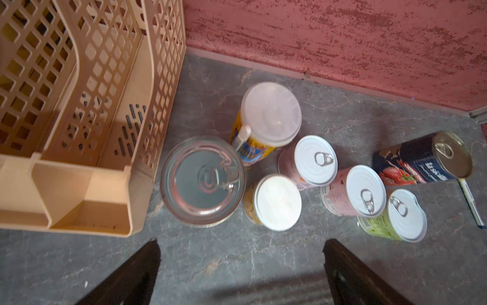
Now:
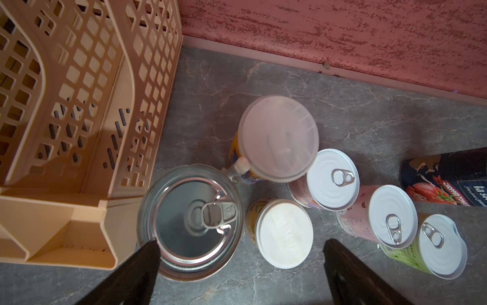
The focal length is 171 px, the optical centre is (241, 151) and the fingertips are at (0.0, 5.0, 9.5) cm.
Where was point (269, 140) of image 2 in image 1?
[265, 114]
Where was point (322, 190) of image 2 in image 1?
[307, 169]
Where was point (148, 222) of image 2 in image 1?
[168, 177]
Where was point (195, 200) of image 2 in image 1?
[205, 165]
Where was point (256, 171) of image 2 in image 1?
[255, 136]
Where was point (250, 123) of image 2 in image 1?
[250, 100]
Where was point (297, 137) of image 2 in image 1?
[286, 112]
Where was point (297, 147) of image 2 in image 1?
[285, 120]
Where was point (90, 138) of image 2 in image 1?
[104, 127]
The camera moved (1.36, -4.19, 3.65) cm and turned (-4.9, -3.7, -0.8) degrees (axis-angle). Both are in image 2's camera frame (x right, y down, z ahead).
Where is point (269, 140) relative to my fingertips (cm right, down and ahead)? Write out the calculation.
In image 1: (265, 114)
Lens distortion: small
With the camera's turn undone = (265, 114) rotated by (4.9, 3.7, 0.8) degrees = (278, 98)
Disparity in y = 98 - 140 = -42 px
Pixels from centre = 98 - 151 = -53 px
Depth = (focal length * move down - pixels from centre * move ahead) / disparity = (171 * (-4.19) - (-53) * 3.65) / (-42) = (-716.49 - (-193.45)) / (-42) = -523.04 / (-42) = 12.5 cm
Right of the camera = (x - centre x) * depth / focal length = (269 - 241) * 12.5 / 171 = 2.0 cm
Down from the camera = (y - centre y) * depth / focal length = (140 - 151) * 12.5 / 171 = -0.8 cm
From the fingertips = (right, down, depth) - fingertips = (2.0, -0.8, 12.5) - (0.0, 5.0, 9.5) = (2.0, -5.8, 3.0) cm
Between the fingers? no
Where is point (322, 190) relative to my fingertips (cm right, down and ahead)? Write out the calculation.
In image 1: (307, 169)
Lens distortion: small
With the camera's turn undone = (307, 169) rotated by (4.9, 3.7, 0.8) degrees = (319, 156)
Disparity in y = 156 - 190 = -34 px
Pixels from centre = 156 - 151 = 5 px
Depth = (focal length * move down - pixels from centre * move ahead) / disparity = (171 * (-4.19) - 5 * 3.65) / (-34) = (-716.49 - 18.25) / (-34) = -734.74 / (-34) = 21.6 cm
Right of the camera: about 10.2 cm
Down from the camera: about 4.7 cm
From the fingertips = (right, down, depth) - fingertips = (10.2, 4.7, 21.6) - (0.0, 5.0, 9.5) = (10.2, -0.3, 12.1) cm
Between the fingers? no
